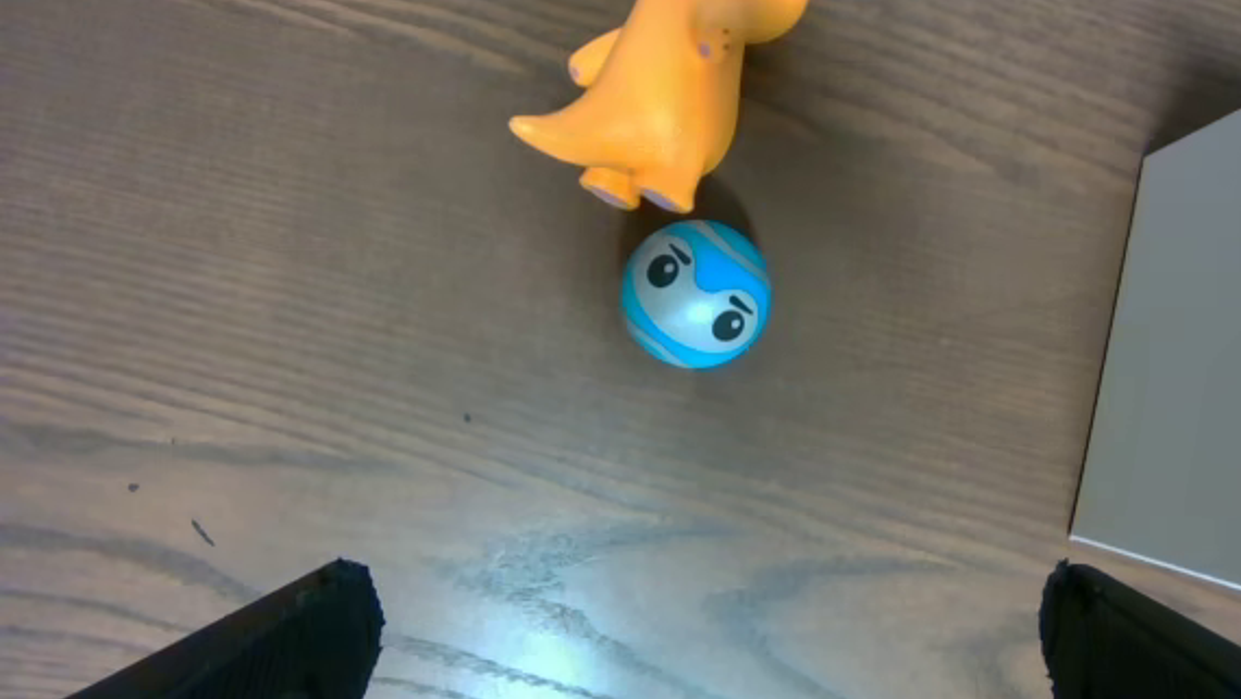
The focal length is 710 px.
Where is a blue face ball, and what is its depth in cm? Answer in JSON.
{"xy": [693, 299], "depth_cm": 25.4}
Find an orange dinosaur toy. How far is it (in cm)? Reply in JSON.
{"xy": [645, 131], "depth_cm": 26.0}
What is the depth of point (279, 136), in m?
0.31
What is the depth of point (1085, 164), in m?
0.34
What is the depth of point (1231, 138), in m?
0.28
